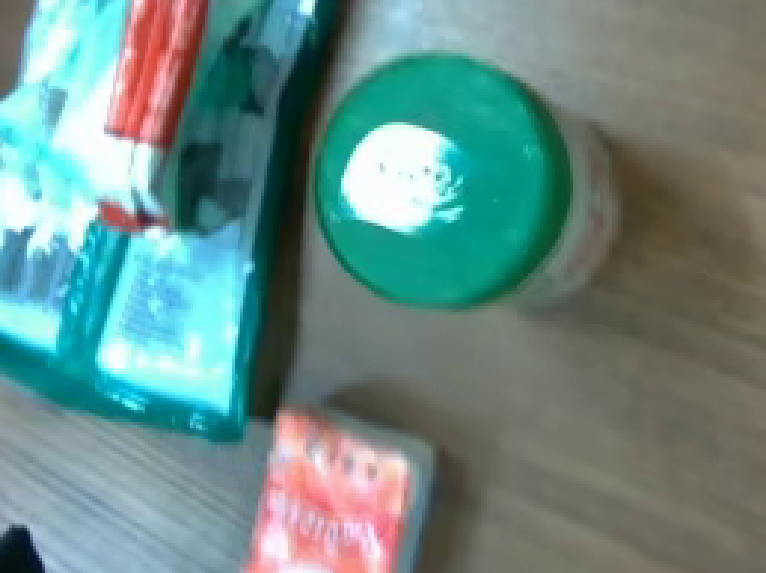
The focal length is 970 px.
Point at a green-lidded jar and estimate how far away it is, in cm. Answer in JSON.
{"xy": [467, 206], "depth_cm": 24.0}
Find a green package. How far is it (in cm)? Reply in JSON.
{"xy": [117, 316], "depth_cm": 35.9}
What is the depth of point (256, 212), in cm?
33.9
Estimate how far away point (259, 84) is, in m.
0.338
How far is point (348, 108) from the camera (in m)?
0.252
